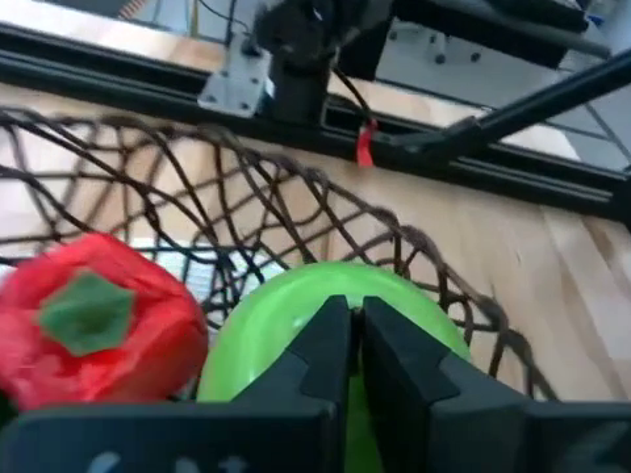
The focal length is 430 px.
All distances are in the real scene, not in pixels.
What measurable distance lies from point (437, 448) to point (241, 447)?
0.031 meters

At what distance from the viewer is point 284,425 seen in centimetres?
3.4

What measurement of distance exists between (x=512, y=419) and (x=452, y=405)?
19mm

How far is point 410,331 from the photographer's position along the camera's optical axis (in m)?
0.083

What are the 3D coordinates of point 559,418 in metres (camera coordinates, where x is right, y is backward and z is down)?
(0.020, -0.034, 0.015)

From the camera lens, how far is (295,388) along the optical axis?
0.061 metres

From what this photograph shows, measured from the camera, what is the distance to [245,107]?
1.280 feet

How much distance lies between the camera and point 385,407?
7.8 cm

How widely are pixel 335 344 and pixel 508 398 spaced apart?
29 millimetres

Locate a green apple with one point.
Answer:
(285, 296)

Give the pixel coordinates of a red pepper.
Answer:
(90,327)

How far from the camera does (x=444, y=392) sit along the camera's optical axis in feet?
0.197

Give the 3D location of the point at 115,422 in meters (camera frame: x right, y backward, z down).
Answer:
(-0.016, -0.034, 0.015)

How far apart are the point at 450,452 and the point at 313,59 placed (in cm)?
34.8

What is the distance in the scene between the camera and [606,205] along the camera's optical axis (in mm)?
411

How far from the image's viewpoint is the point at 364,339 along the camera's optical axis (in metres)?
0.091
